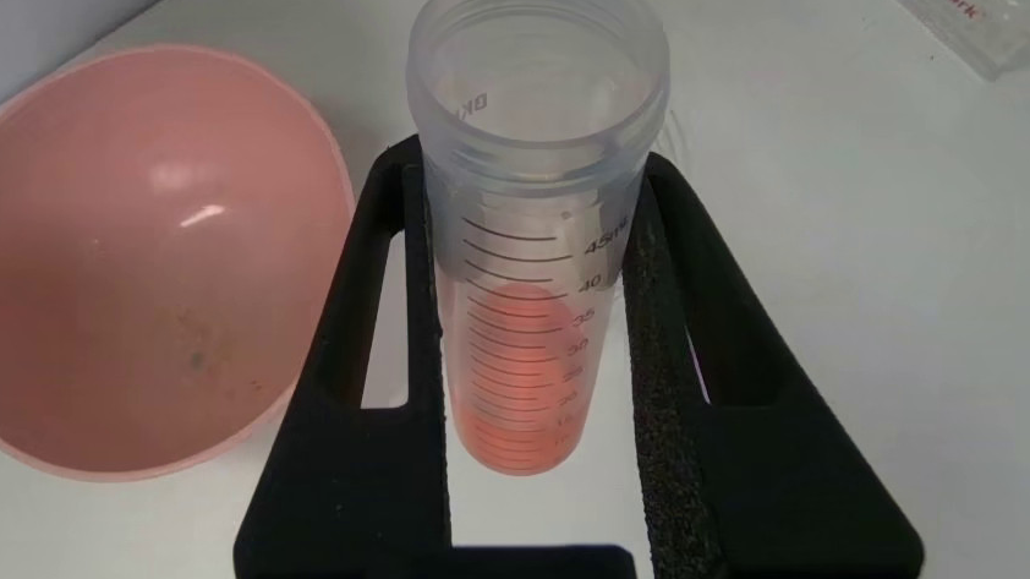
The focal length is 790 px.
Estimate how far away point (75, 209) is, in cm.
31.5
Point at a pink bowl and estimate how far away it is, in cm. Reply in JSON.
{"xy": [143, 214], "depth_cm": 33.0}
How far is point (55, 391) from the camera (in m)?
0.284
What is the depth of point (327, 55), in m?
0.368
